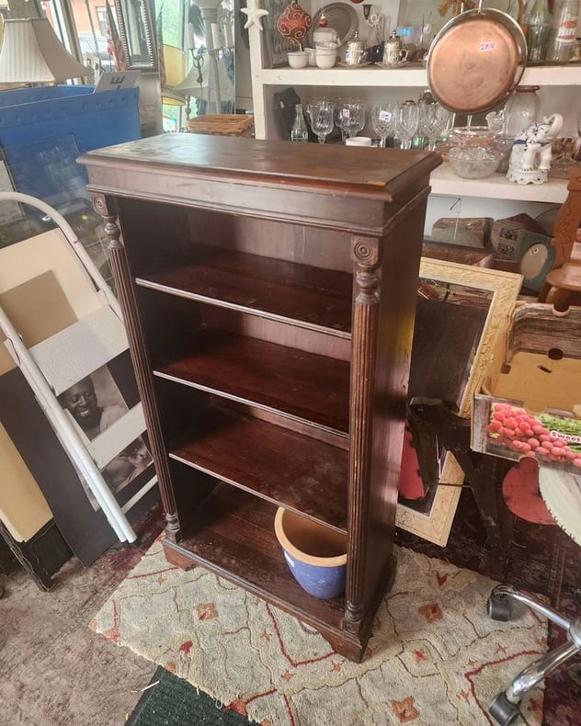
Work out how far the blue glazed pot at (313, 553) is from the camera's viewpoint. about 149 cm
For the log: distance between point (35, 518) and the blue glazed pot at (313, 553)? about 63 cm
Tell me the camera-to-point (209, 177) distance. about 104 cm
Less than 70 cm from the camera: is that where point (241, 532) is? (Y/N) N
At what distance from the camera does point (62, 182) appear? about 155 cm
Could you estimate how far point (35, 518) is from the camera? about 152 cm
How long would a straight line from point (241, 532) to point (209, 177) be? about 87 cm
